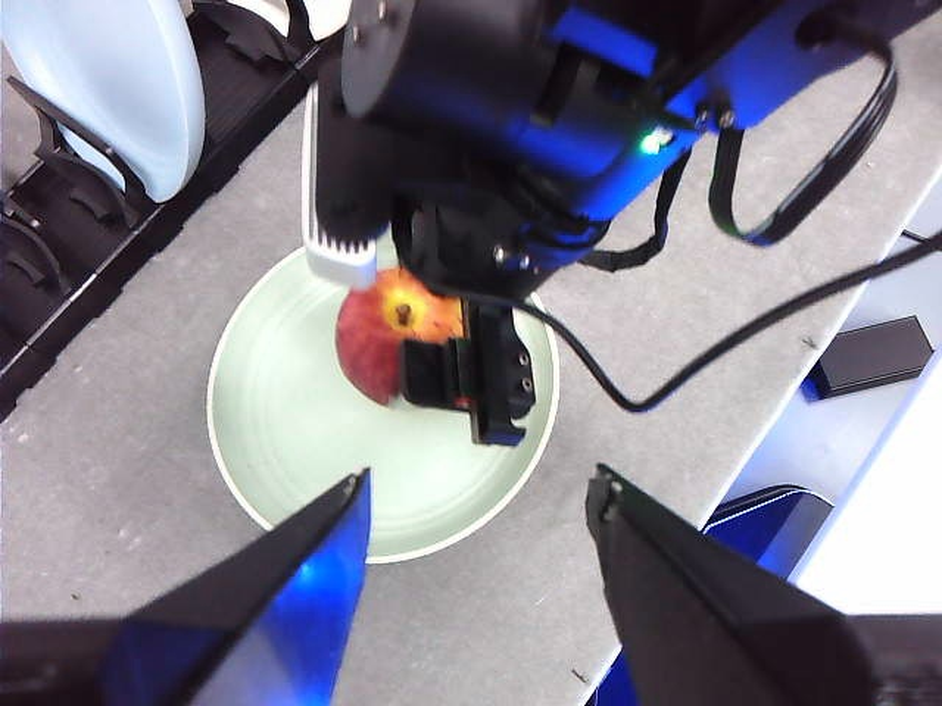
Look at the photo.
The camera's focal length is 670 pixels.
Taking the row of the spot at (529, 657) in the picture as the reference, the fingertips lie above it.
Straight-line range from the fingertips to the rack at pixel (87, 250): 42.0 cm.
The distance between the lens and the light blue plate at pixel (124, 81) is 42.1 cm.
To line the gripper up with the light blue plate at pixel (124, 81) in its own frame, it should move 22.5 cm left and 8.4 cm up.
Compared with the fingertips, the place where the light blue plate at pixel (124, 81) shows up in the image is higher.
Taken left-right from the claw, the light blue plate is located 22.5 cm left.
